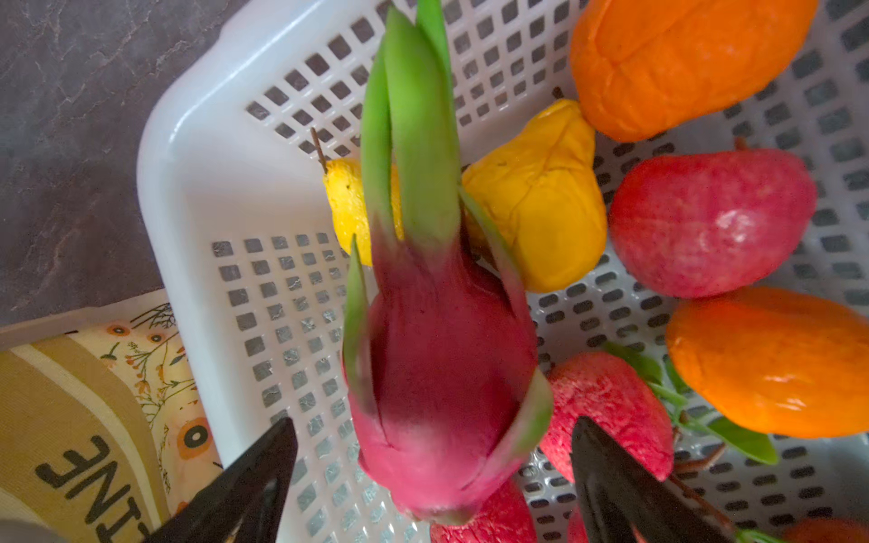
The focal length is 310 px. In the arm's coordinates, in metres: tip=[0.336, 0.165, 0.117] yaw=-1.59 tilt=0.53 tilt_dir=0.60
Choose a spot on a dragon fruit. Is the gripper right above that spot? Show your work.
Dragon fruit: pixel (451, 394)
Where the gripper would land: (431, 428)
Error right in the image: about 0.007 m
Error up in the image: about 0.010 m
Image right, in the arm's axes = (cos(yaw), sin(yaw)) = (cos(-1.59), sin(-1.59)) = (-0.019, -1.000)
Image up, in the arm's axes = (-sin(yaw), cos(yaw)) = (1.000, -0.019)
Move = error right * image right + error up * image up = 0.007 * (-0.019, -1.000) + 0.010 * (1.000, -0.019) = (0.010, -0.007) m
New position = tip + move = (0.336, 0.165) + (0.010, -0.007) = (0.346, 0.158) m
Length of the move = sqrt(0.010^2 + (-0.007)^2) = 0.012 m
Lined up (within 0.02 m)? 0.012 < 0.02, so yes
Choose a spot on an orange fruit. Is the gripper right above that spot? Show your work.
Orange fruit: pixel (767, 349)
Where the gripper would land: (431, 428)
Error right in the image: about 0.107 m
Error up in the image: about 0.022 m
Image right, in the arm's axes = (cos(yaw), sin(yaw)) = (cos(-1.59), sin(-1.59)) = (-0.019, -1.000)
Image up, in the arm's axes = (-sin(yaw), cos(yaw)) = (1.000, -0.019)
Move = error right * image right + error up * image up = 0.107 * (-0.019, -1.000) + 0.022 * (1.000, -0.019) = (0.020, -0.107) m
New position = tip + move = (0.336, 0.165) + (0.020, -0.107) = (0.356, 0.058) m
Length of the move = sqrt(0.020^2 + (-0.107)^2) = 0.109 m
Lined up (within 0.02 m)? 0.109 >= 0.02, so no
